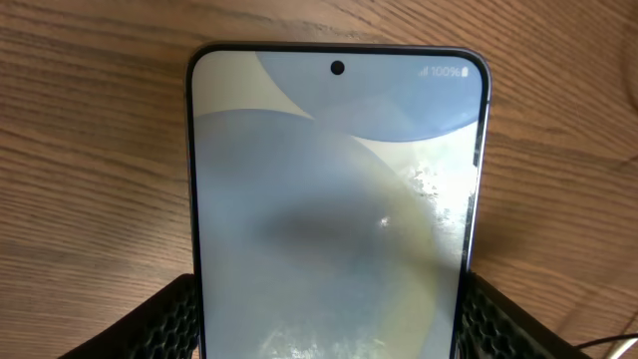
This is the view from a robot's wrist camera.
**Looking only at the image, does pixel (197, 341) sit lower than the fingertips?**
yes

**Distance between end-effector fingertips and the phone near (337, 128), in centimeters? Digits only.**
4.9

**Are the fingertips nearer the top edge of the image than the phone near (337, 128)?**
no

